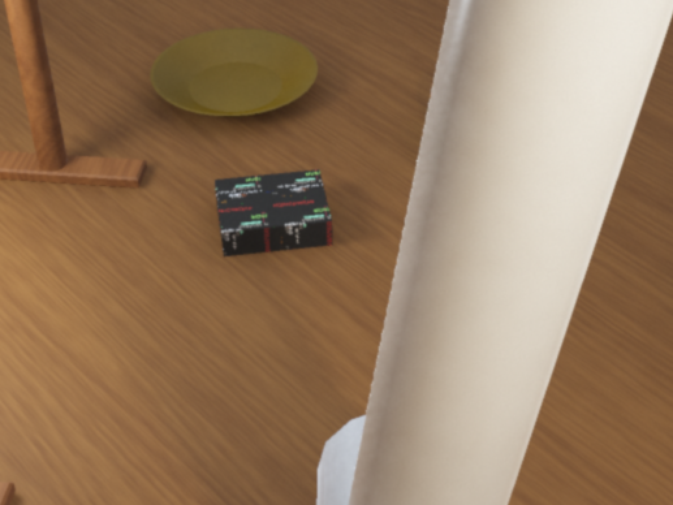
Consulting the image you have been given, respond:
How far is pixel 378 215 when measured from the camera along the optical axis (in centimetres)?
104.2

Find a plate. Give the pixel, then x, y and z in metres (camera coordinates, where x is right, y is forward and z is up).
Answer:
(233,72), at (-0.102, 1.215, 0.179)

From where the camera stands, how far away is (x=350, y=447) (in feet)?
2.172

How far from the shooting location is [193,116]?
3.812 ft

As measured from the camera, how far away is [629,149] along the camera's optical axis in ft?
3.655

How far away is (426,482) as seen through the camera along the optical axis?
0.565 meters

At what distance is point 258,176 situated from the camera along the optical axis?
104.1 cm

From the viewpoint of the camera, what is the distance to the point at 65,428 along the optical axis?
0.860 meters

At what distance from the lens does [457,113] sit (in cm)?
45.2

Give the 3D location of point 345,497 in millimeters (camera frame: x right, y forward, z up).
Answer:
(5, 640, -129)

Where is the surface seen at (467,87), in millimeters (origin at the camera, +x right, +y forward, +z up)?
(48, 443, 60)
